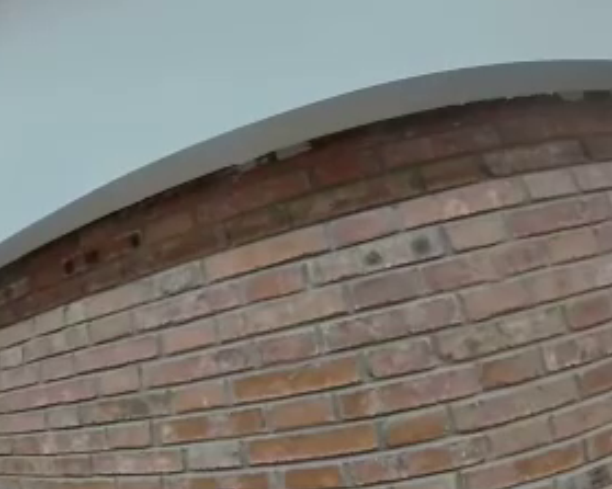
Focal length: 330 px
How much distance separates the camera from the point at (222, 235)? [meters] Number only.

0.65

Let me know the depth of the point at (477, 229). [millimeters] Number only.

602

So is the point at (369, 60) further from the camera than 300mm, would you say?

Yep.

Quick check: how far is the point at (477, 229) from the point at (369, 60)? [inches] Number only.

13

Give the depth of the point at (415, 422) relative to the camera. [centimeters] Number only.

51

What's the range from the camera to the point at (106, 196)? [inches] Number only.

23

